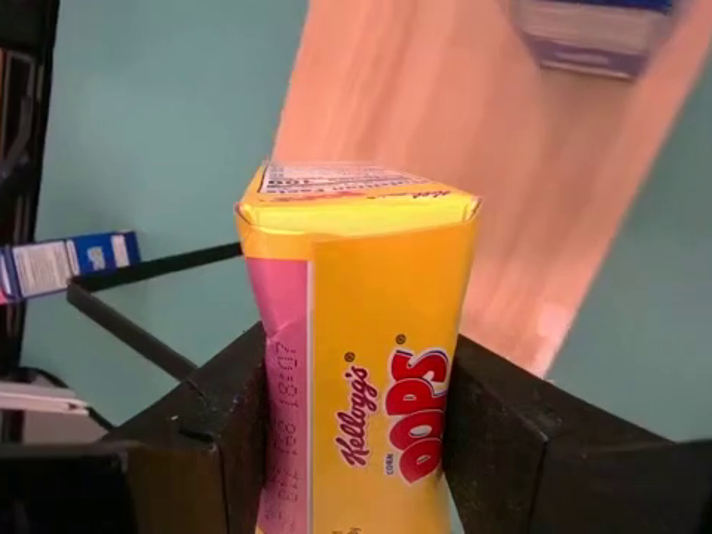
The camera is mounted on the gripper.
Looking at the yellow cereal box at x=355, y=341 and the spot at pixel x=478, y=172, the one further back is the spot at pixel x=478, y=172.
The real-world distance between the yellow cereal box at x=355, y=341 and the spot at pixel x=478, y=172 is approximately 8.1 inches.
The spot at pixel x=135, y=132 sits 15.8 inches from the camera.
